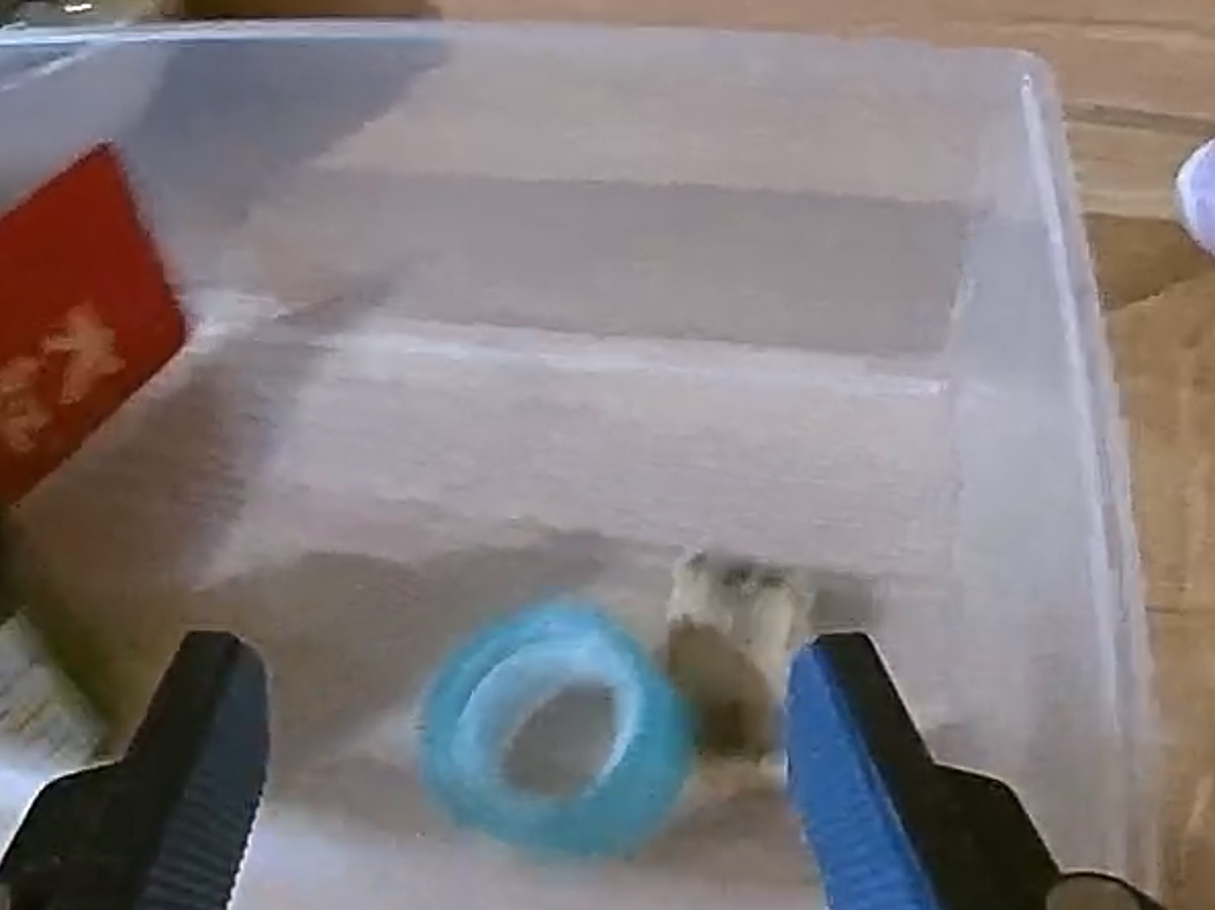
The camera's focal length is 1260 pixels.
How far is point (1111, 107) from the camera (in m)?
0.313
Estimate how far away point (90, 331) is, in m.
0.258
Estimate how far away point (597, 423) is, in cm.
26.1
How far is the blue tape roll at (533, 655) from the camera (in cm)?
19.3
